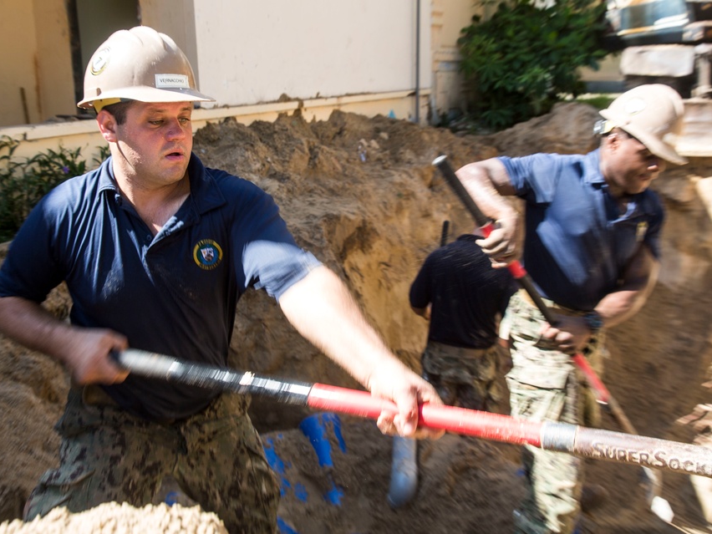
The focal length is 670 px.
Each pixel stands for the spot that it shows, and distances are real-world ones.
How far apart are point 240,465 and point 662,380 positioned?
4.71m

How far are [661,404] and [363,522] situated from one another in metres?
3.13

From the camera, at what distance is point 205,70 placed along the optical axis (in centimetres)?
587

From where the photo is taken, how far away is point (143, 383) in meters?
2.53

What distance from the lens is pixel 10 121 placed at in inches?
268

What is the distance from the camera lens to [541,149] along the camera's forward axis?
314 inches

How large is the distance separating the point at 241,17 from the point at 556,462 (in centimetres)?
479

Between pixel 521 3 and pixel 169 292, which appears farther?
pixel 521 3

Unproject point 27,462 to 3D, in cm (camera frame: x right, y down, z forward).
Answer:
(-156, 93, 323)

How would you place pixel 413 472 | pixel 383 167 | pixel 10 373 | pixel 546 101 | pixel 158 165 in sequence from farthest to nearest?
1. pixel 546 101
2. pixel 383 167
3. pixel 413 472
4. pixel 10 373
5. pixel 158 165

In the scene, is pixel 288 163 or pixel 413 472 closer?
pixel 413 472

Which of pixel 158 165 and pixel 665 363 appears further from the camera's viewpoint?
pixel 665 363

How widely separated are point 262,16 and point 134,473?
5104 millimetres

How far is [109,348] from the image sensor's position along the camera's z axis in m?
2.23

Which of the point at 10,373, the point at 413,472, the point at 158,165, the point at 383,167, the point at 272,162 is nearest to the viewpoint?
the point at 158,165

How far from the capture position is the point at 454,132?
9.49 meters

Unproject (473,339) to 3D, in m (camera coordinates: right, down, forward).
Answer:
(0.72, 0.45, 4.14)

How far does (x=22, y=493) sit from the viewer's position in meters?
3.07

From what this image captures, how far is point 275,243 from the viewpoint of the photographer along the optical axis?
2.26 meters

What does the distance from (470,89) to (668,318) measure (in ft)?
17.1

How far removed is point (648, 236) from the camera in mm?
3470

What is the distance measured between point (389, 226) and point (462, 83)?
475 centimetres

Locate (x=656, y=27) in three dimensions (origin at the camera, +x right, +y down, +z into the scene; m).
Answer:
(3.45, -2.75, 7.68)
